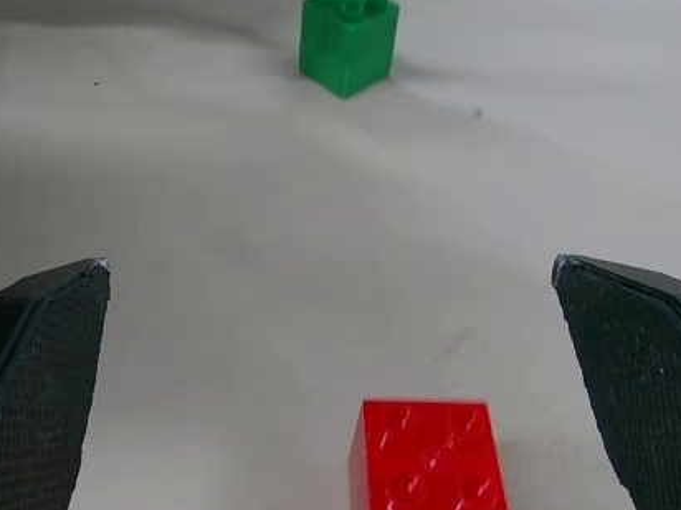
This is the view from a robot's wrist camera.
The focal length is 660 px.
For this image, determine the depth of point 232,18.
32.6 cm.
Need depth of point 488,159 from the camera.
27.9 cm.
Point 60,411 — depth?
7.7 cm.
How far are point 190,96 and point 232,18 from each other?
6.6 cm.
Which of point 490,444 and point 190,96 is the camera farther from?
Point 190,96.
